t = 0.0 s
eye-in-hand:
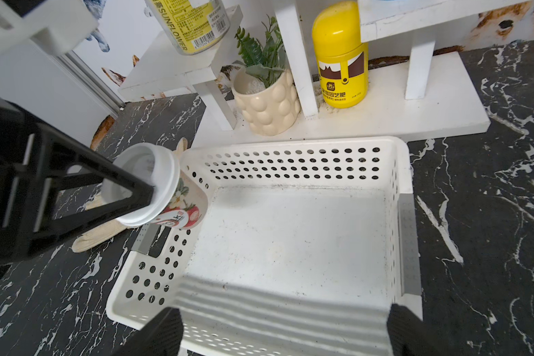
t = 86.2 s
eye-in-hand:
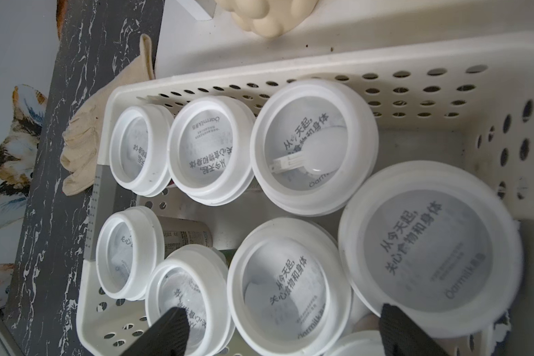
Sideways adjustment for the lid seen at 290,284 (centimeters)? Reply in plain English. The lateral shift required before the jaws line up with the lid seen at 290,284 is 0.2 centimetres to the right.
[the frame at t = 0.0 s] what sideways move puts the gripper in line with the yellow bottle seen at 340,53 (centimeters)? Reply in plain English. The side offset from the fingertips to the yellow bottle seen at 340,53 works out to 7.0 centimetres to the right.
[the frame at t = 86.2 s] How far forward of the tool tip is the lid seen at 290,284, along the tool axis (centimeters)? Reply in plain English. Measured along the approach axis, the fingertips are short of the lid seen at 290,284 by 2.8 centimetres.
